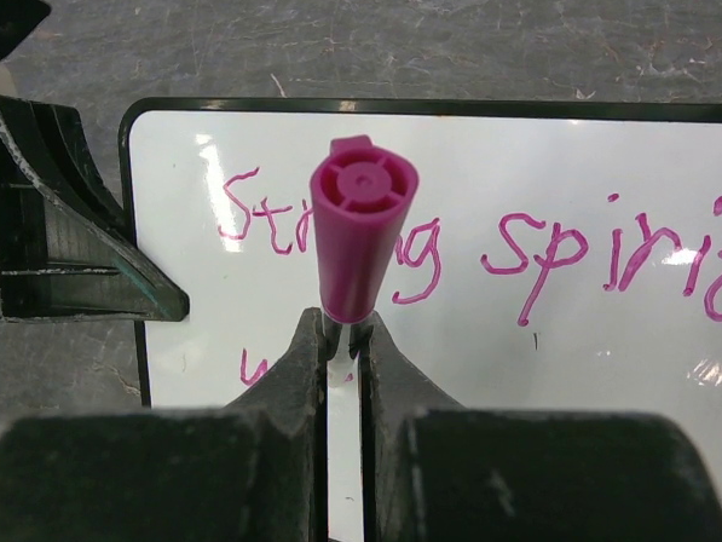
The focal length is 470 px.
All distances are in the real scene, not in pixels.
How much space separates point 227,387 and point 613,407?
169 mm

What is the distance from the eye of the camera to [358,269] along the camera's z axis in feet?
0.239

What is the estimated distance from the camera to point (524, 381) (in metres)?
0.181

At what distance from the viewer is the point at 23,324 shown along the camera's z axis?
36.2 centimetres

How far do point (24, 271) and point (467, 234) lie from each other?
195mm

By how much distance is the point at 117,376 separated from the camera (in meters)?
0.325

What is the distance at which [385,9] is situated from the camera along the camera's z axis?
1.290ft

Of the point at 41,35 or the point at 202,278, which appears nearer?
the point at 202,278

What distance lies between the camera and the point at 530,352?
0.177m

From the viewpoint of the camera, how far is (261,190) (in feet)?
0.654

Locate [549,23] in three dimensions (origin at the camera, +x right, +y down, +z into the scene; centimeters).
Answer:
(14.0, -18.4, 34.9)

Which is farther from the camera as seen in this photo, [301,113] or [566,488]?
[301,113]

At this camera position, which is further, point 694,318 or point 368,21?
point 368,21

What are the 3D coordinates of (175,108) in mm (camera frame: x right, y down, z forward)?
(-81, -71, 204)

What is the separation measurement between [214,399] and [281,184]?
0.117 m

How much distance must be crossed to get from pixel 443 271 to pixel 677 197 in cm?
8.0

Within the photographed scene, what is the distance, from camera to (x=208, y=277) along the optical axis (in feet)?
0.721

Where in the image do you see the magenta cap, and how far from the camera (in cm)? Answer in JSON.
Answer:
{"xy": [361, 234], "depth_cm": 6.2}
